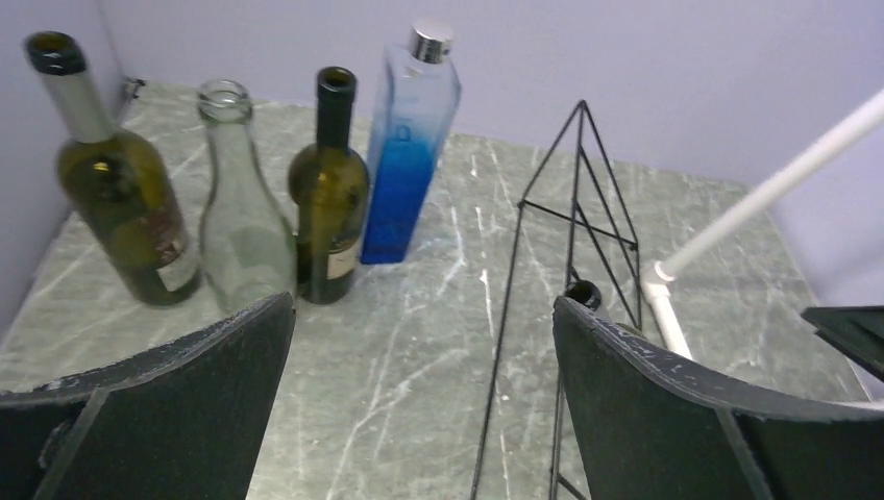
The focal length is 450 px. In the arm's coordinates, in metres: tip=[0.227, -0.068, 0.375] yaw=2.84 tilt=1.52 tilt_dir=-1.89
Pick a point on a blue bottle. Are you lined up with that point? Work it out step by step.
Blue bottle: at (418, 94)
Where the gripper would land if lowered straight down: (332, 482)
Error right in the image ≈ 0.013 m
Error up in the image ≈ 0.259 m
Image right, in the arm's axes = (cos(yaw), sin(yaw)) = (cos(2.84), sin(2.84)) = (-0.955, 0.297)
Image up, in the arm's axes = (-sin(yaw), cos(yaw)) = (-0.297, -0.955)
Move = error right · image right + error up · image up = 0.013 · (-0.955, 0.297) + 0.259 · (-0.297, -0.955) = (-0.089, -0.243) m
Goal = tip + move = (0.227, -0.068) + (-0.089, -0.243) = (0.138, -0.311) m
Distance to move = √((-0.089)² + (-0.243)²) = 0.259 m
Lined up (within 0.02 m)? 0.259 ≥ 0.02, so no
